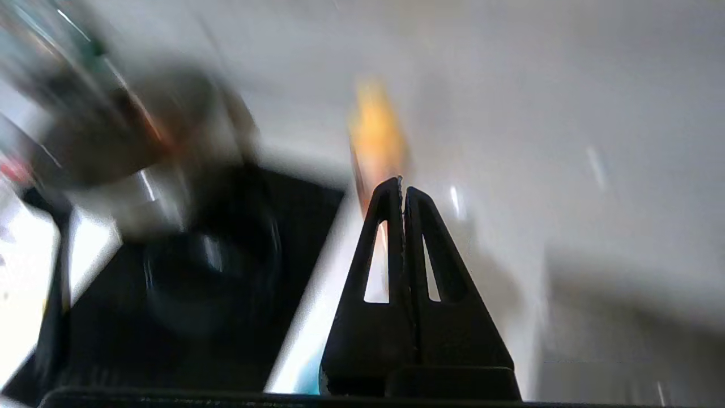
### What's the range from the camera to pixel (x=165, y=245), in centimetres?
51.3

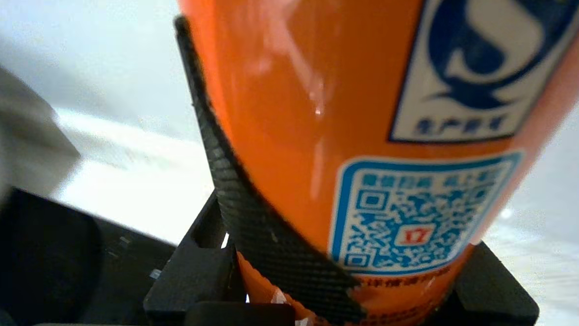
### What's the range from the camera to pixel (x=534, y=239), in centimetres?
20.9

